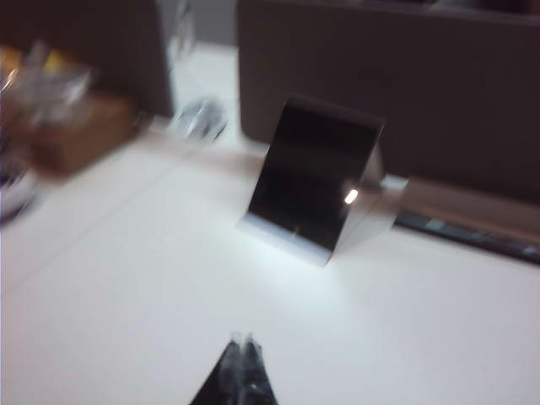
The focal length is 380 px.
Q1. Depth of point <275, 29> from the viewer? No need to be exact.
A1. about 754 millimeters

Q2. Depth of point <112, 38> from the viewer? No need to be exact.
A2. about 936 millimeters

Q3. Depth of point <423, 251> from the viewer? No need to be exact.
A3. about 664 millimeters

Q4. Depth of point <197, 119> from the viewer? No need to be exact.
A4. about 1018 millimeters

